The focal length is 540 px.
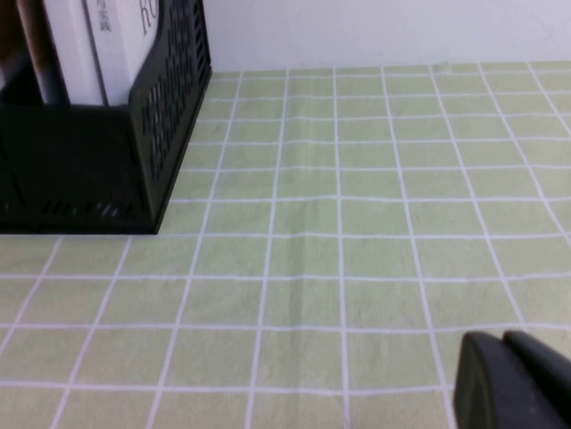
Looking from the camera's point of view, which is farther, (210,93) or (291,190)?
(210,93)

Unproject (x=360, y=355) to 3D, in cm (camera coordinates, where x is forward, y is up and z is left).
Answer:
(30.2, -7.5, -4.6)

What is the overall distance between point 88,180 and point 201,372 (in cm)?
14.8

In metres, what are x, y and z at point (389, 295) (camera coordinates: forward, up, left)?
(0.335, -0.046, -0.069)

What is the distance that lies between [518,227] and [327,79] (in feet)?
0.862

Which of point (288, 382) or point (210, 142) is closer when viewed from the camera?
point (288, 382)

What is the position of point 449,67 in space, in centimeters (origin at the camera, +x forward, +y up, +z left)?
(56.7, 16.0, -17.8)

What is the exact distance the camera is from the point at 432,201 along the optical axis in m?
0.403

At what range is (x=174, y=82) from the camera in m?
0.429

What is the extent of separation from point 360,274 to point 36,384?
200 millimetres

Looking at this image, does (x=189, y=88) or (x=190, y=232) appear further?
(x=189, y=88)

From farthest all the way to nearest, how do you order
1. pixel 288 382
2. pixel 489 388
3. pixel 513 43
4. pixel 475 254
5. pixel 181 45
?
pixel 513 43 → pixel 181 45 → pixel 475 254 → pixel 288 382 → pixel 489 388

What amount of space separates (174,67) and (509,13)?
0.345m

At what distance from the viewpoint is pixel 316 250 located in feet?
1.203

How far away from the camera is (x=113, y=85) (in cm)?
32.9

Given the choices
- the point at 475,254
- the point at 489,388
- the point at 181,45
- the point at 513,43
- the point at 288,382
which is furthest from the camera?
the point at 513,43

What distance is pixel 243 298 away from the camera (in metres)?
0.335

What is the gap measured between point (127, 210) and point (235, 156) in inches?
4.81

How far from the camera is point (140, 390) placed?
11.43 inches

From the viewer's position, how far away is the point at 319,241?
374 millimetres

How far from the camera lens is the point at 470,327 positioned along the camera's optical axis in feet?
1.032

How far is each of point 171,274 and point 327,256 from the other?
10.4 centimetres

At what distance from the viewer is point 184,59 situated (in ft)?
1.519
